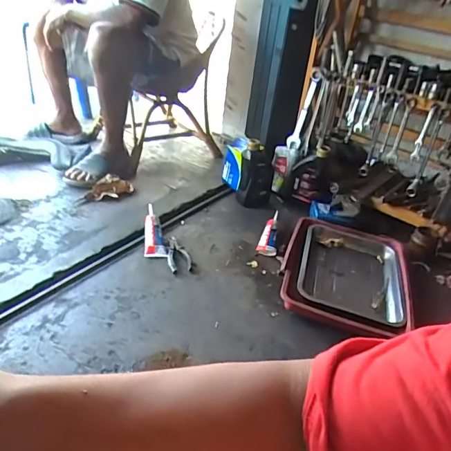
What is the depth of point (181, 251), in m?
1.158
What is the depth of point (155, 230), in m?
1.209
